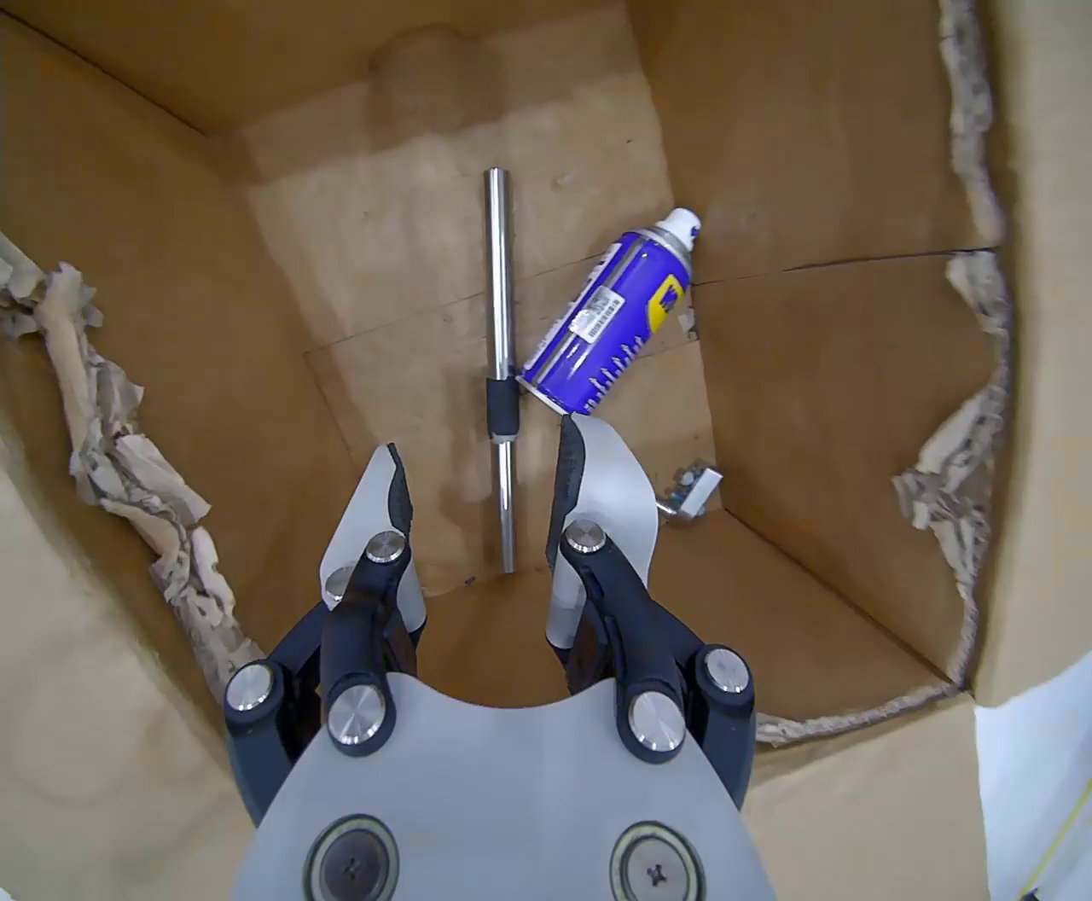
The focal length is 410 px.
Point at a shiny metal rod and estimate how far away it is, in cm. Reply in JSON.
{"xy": [498, 195], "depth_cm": 20.7}
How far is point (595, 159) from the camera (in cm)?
21.2
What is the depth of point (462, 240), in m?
0.22
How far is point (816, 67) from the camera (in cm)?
11.6
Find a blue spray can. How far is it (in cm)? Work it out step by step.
Position in the image: (631, 292)
Opposite edges: (549, 406), (689, 211)
Apparent size = √((689 - 549)² + (406 - 211)²) = 240 px
Real size ≈ 12.3 cm
Depth = focal length · real size / apparent size = 410 · 12.3 / 240 = 21.0 cm
